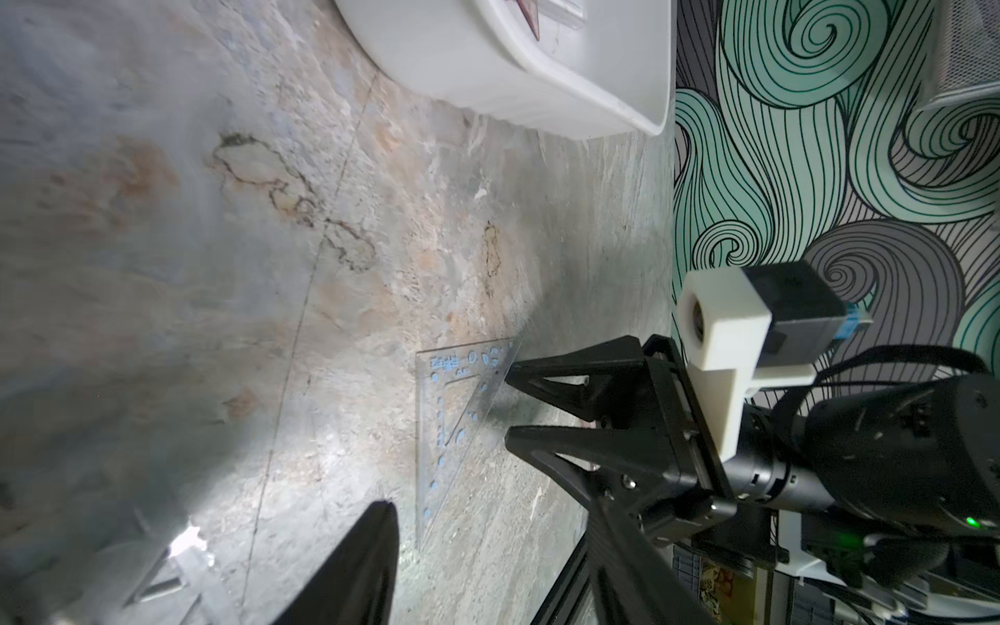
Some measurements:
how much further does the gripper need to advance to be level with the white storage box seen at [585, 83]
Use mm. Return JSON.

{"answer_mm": 95}

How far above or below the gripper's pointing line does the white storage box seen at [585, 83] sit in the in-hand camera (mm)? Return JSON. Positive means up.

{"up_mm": 103}

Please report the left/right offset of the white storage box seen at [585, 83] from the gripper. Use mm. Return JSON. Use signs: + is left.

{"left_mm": -35}

